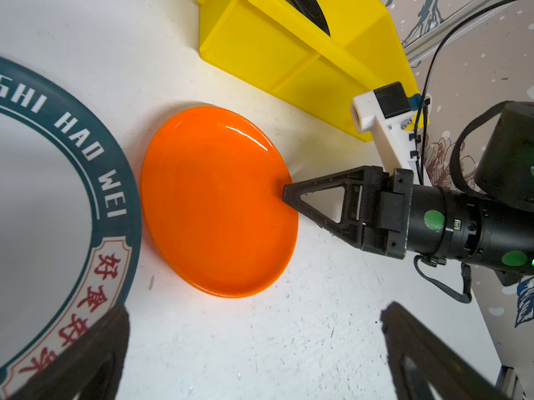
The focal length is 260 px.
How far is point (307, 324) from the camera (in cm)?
24.2
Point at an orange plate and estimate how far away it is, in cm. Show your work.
Pixel: (221, 223)
Edge pixels: (201, 107), (235, 297)
Size in the image = √((235 − 201)² + (297 − 107)²) = 193 px
Actual size ≈ 14.5 cm
Distance from the camera = focal length × actual size ÷ size in the image = 260 × 14.5 ÷ 193 = 19.5 cm
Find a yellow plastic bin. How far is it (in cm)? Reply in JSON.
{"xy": [260, 41], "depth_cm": 24.8}
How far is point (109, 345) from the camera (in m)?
0.082
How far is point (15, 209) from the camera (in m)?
0.139
